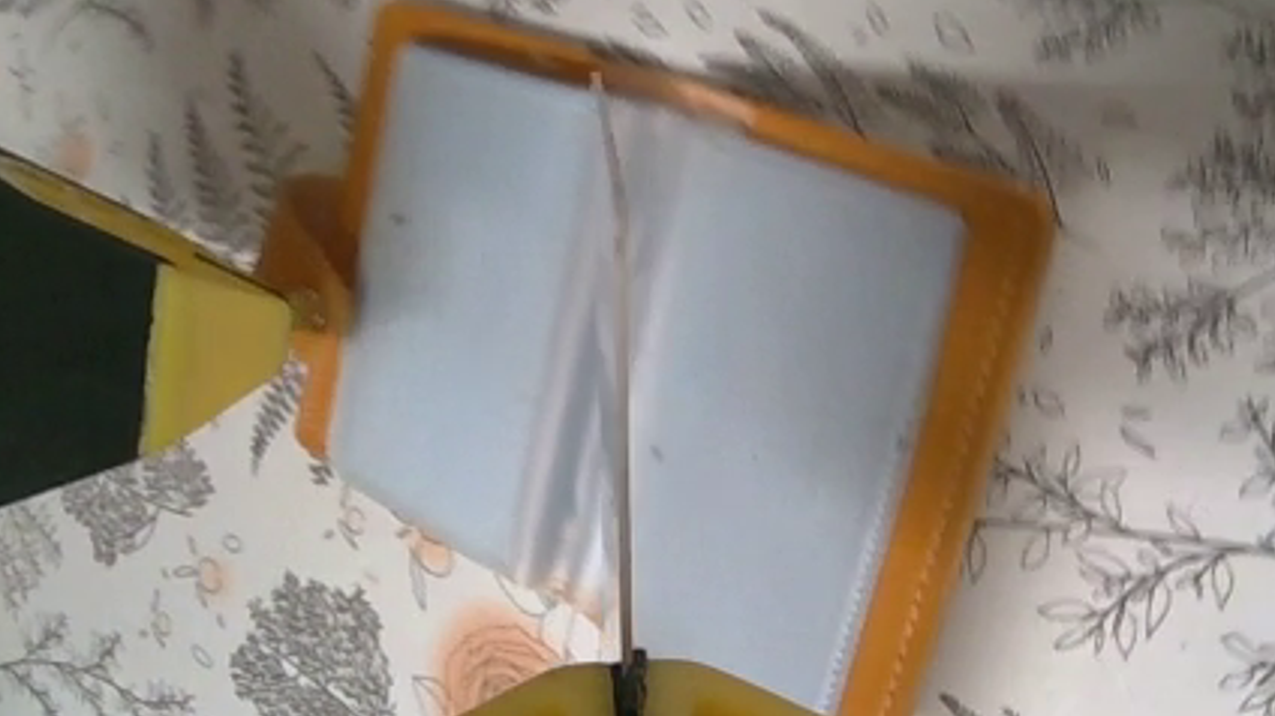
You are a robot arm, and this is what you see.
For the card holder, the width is 9.9 centimeters.
